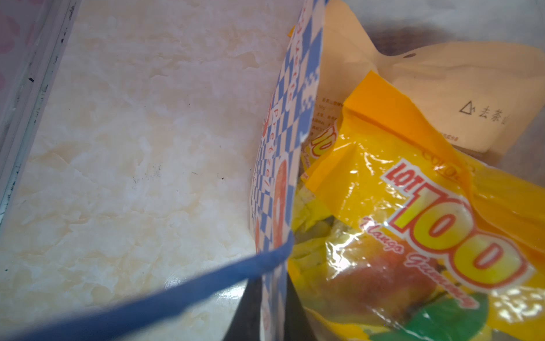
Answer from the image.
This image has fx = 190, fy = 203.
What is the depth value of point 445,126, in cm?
about 13.1 cm
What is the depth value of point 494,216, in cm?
about 10.0 cm
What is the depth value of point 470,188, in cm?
about 10.2 cm
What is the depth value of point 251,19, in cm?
about 34.7 cm
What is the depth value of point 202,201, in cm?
about 30.5 cm
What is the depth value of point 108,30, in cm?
about 29.8 cm
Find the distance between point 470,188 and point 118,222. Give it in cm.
about 37.8 cm
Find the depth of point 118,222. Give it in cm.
about 28.0 cm
